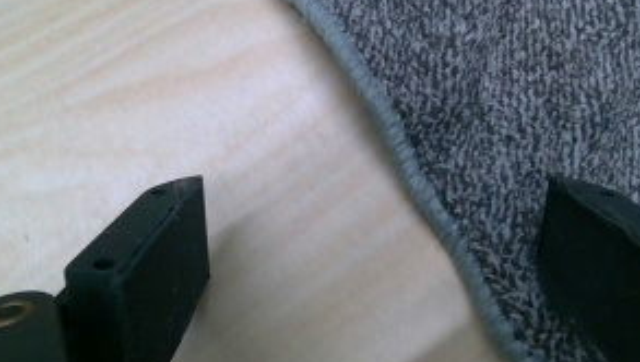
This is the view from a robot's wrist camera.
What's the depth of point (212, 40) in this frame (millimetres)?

129 millimetres.

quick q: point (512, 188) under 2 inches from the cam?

No.

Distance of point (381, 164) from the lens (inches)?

4.4 inches.

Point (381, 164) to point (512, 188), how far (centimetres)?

3.0 centimetres.

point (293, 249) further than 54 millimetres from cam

Yes.

